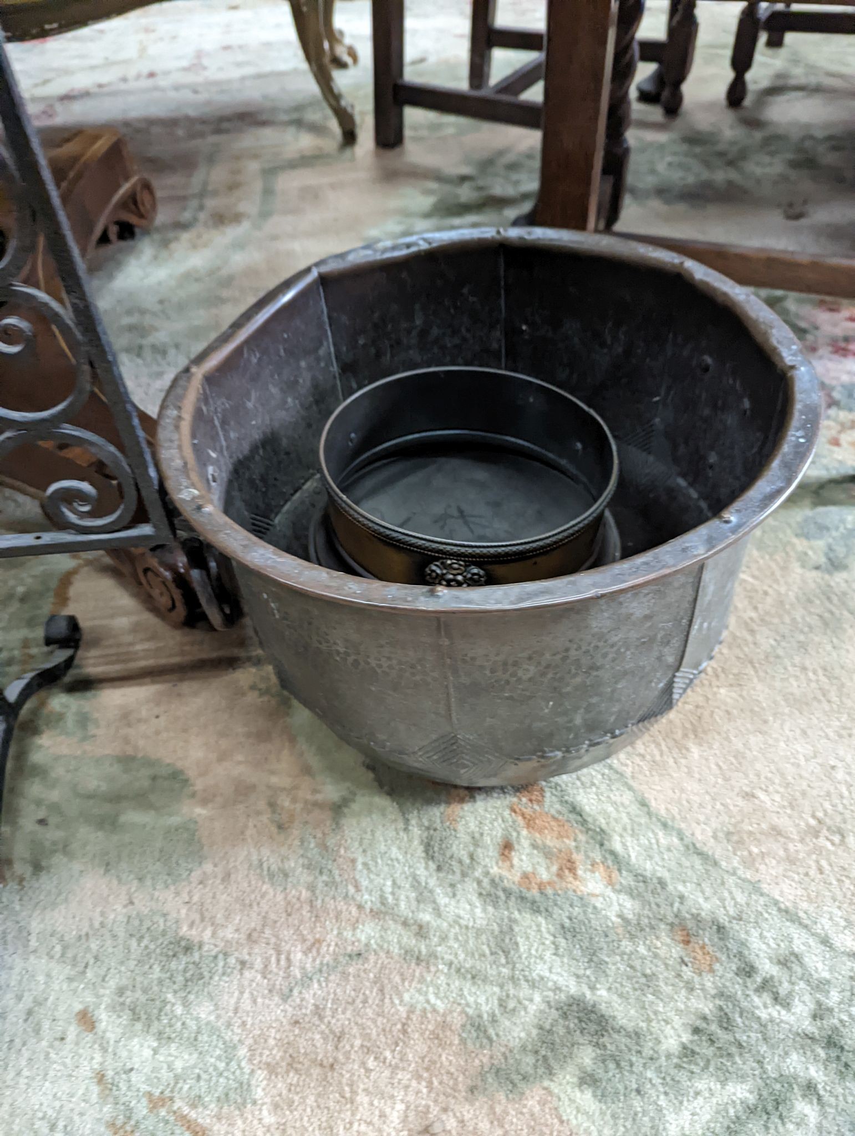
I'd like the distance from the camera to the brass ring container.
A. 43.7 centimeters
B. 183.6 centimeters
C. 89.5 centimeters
C
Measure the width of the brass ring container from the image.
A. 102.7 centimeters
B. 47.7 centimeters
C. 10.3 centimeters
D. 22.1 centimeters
D
